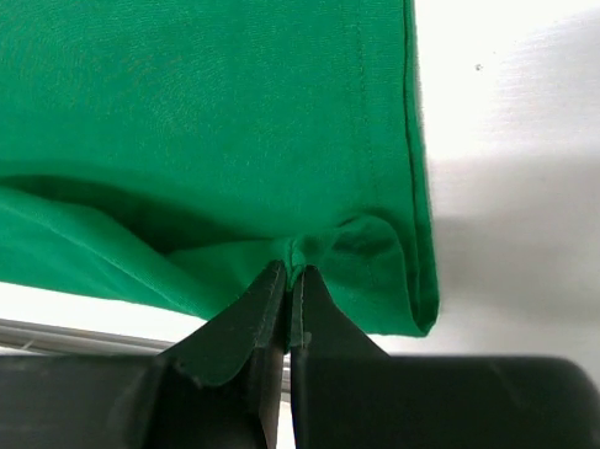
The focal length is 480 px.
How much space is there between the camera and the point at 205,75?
0.584 feet

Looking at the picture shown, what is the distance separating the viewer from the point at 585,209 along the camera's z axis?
0.485 feet

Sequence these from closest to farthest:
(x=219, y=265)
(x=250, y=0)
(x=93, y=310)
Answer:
(x=250, y=0), (x=219, y=265), (x=93, y=310)

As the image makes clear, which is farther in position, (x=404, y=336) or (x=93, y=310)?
(x=93, y=310)

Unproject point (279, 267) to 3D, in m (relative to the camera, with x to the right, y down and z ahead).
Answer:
(-0.006, 0.012, 0.138)

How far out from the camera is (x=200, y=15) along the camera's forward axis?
166 millimetres

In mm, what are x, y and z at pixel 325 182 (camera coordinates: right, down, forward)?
(10, -16, 182)

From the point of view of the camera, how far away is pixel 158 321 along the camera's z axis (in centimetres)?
29.1

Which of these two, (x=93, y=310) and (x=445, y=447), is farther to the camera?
(x=93, y=310)

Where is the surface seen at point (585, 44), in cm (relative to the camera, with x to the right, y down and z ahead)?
(7.6, -4.8, 12.5)

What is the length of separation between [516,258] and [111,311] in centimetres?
24.3

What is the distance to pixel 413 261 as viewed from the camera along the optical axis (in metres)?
0.186

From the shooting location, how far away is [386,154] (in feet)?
0.544

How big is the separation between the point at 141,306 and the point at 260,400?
0.743 ft

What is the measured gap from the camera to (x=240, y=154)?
19.1 cm

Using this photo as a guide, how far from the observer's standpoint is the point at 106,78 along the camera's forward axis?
0.197 m

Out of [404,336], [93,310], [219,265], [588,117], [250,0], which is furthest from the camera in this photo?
[93,310]

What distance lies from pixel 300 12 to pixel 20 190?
0.648 feet

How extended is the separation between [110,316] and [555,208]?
0.265 metres

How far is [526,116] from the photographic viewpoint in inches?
5.53

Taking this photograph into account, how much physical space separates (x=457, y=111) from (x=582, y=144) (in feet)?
0.122

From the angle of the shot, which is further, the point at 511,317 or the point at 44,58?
the point at 44,58

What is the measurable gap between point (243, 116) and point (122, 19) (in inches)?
2.26
